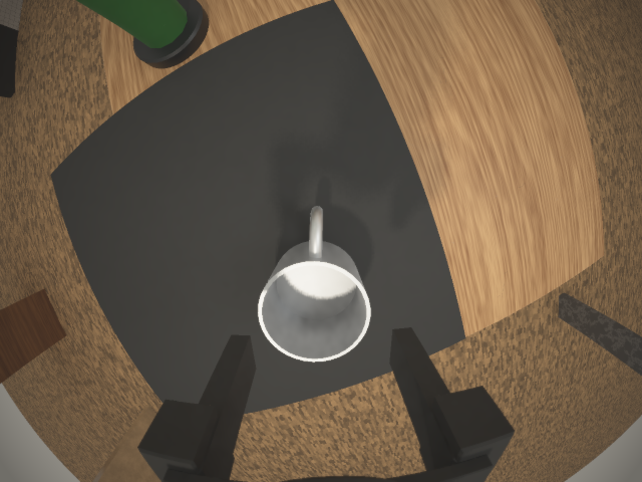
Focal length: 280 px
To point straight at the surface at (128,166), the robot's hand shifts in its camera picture up.
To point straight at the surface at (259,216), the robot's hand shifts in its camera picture up.
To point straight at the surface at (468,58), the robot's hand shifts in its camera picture up.
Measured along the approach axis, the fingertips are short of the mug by 13 cm.
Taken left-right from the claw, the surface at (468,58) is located 16 cm to the right.
